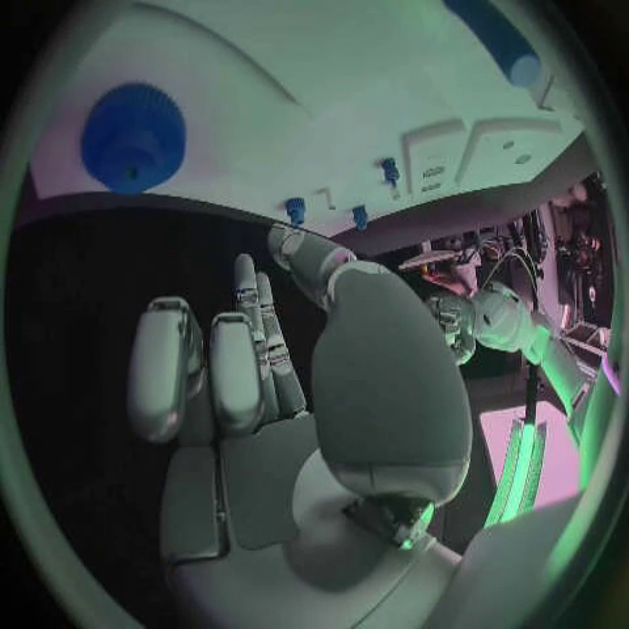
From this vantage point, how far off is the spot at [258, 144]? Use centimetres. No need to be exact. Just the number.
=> 10
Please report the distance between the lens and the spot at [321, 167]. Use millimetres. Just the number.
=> 135
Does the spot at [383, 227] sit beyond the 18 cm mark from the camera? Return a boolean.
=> True
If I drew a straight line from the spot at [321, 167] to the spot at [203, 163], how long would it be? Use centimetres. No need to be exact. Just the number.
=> 10
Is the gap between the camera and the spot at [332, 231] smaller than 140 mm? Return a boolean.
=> False
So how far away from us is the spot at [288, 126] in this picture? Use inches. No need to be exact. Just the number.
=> 3
